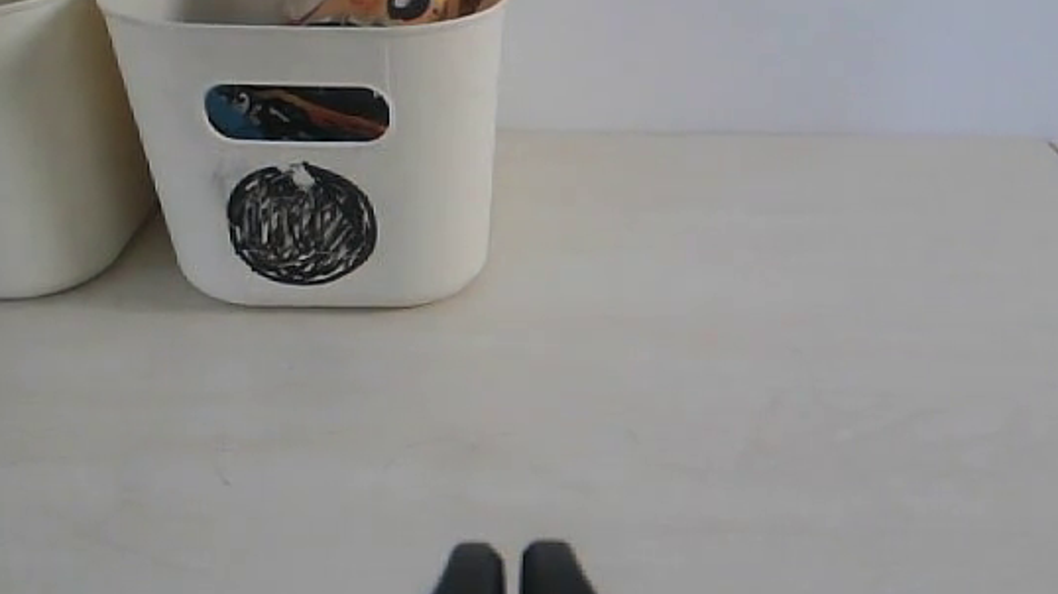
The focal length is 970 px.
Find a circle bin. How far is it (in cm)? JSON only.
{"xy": [313, 138], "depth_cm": 42.8}
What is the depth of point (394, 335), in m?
0.466
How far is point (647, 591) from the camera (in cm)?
33.9
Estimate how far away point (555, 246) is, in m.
0.538
